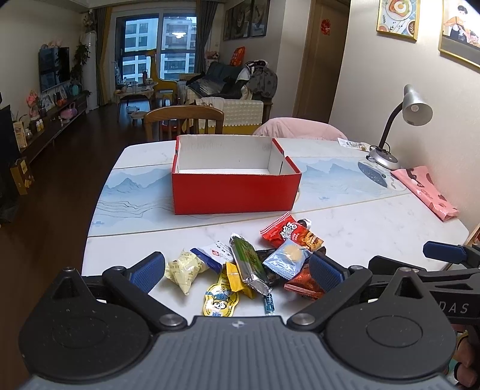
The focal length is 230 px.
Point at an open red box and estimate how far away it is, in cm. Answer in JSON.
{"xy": [235, 188], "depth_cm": 46.5}
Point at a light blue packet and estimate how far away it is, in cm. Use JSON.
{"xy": [286, 260], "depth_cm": 36.1}
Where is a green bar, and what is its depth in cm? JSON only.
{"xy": [248, 259], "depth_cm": 35.8}
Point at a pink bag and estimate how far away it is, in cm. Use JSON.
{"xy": [426, 191], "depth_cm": 70.4}
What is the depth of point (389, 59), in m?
0.852
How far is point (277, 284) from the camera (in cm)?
36.5
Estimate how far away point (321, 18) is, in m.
1.797
